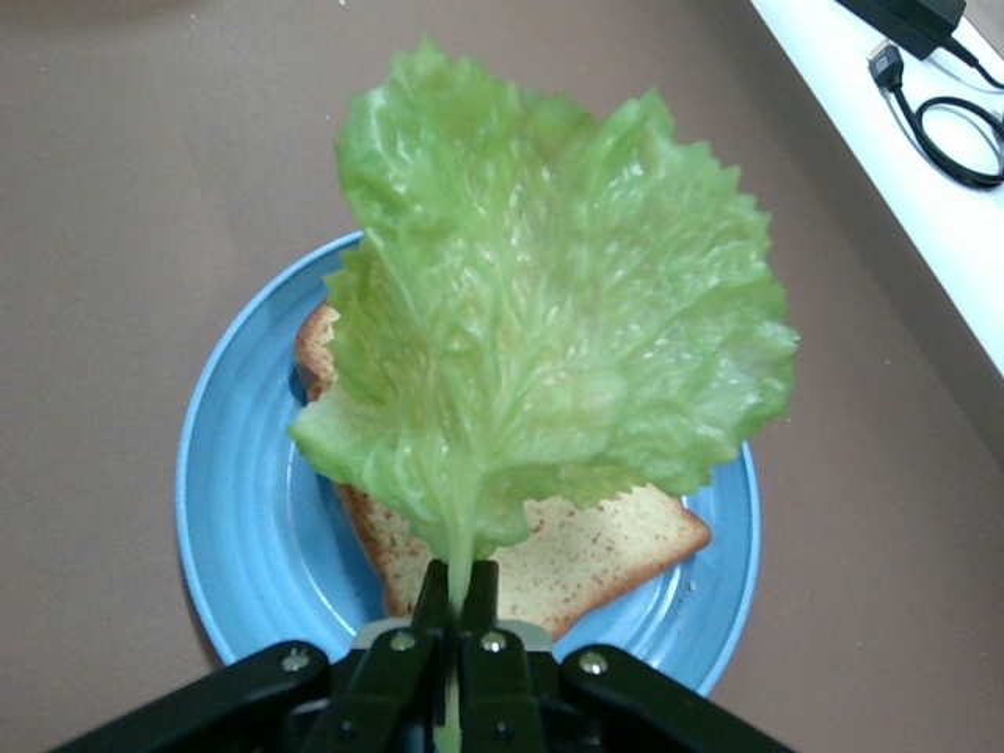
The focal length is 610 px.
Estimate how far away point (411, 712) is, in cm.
10.3
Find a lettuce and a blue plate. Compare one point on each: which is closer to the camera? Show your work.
Lettuce: pixel (559, 298), depth: about 13.0 cm
Blue plate: pixel (276, 568), depth: about 18.6 cm
Compare the depths: 13.0 < 18.6
Closer to the camera: lettuce
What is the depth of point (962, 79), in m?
0.466
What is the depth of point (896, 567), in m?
0.266
